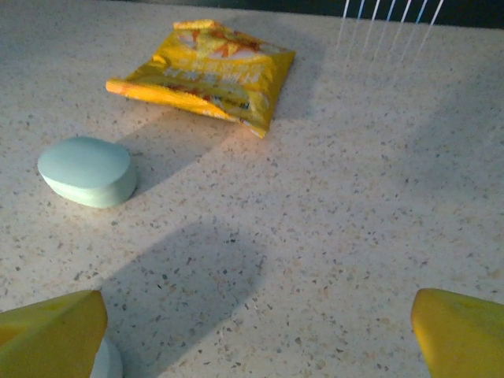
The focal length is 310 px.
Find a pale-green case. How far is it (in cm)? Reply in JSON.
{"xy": [87, 171], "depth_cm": 18.5}
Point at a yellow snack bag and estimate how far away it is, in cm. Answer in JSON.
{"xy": [209, 71], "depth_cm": 27.7}
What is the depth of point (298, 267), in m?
0.17
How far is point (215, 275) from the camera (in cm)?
17.0
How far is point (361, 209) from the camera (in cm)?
20.0
